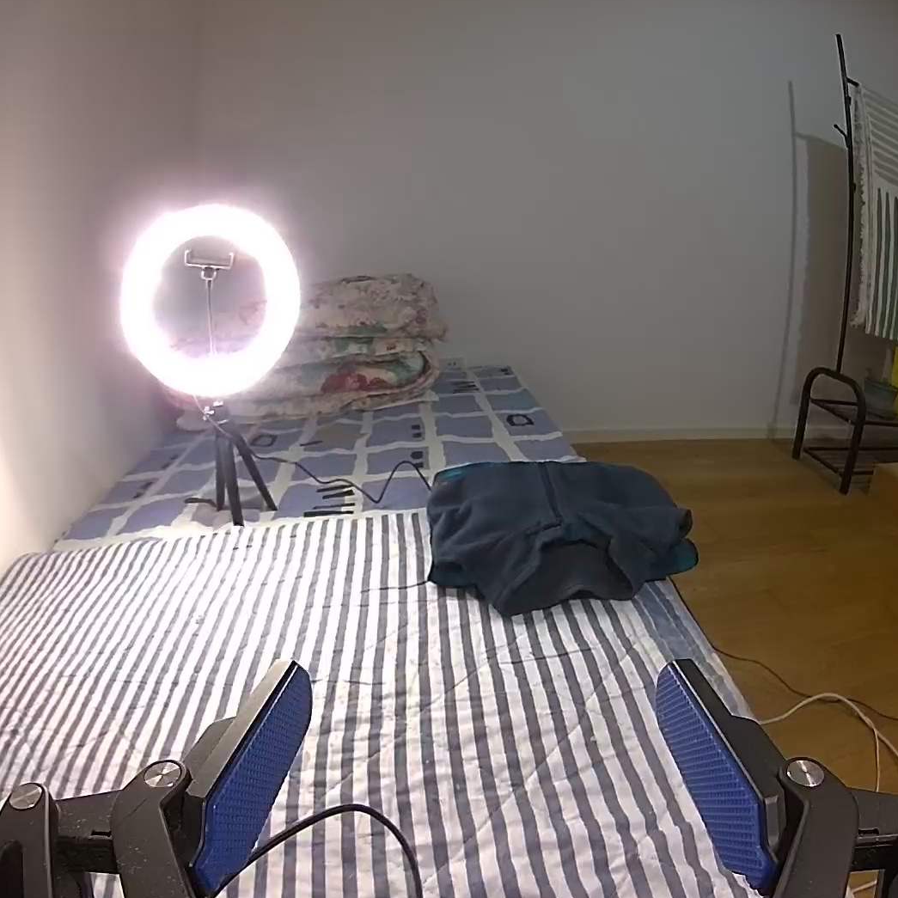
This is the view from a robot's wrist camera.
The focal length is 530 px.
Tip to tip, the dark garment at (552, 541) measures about thirty-one centimetres.
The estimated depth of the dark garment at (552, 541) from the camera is fifty-eight centimetres.
